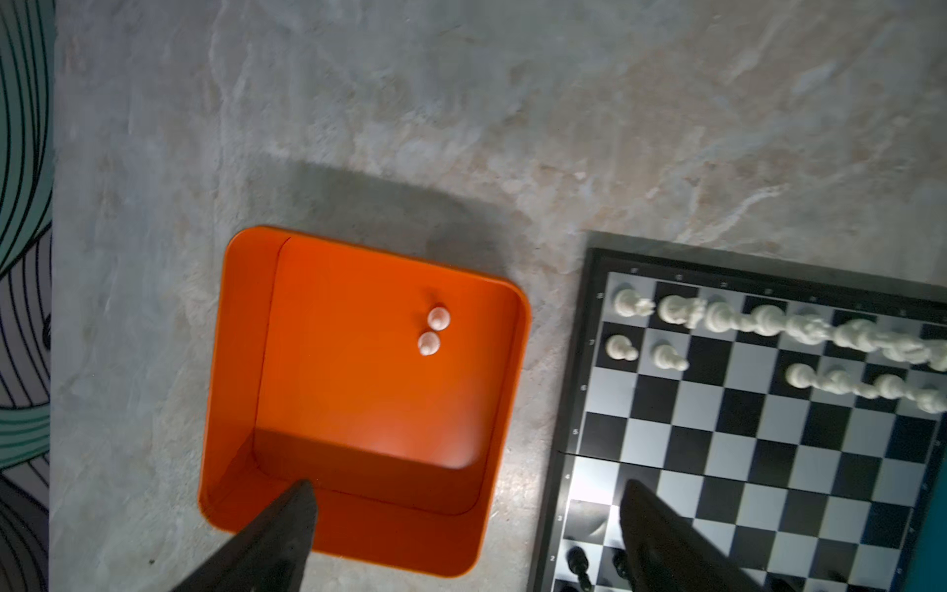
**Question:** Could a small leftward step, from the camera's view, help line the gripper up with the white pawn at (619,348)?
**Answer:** No.

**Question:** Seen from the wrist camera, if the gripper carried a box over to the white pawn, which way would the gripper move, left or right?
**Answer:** Right.

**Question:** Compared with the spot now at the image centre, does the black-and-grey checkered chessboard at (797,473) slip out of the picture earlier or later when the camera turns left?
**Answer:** Earlier.

